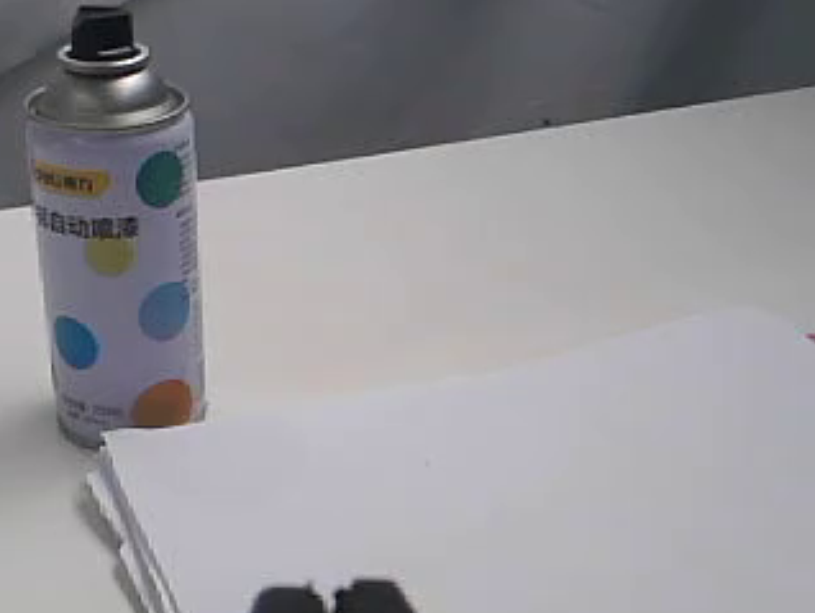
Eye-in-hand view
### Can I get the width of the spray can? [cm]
5.7 centimeters

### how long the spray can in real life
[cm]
15.4 centimeters

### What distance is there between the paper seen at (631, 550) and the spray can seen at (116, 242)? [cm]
20.7 centimeters

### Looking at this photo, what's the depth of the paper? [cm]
42.4 centimeters

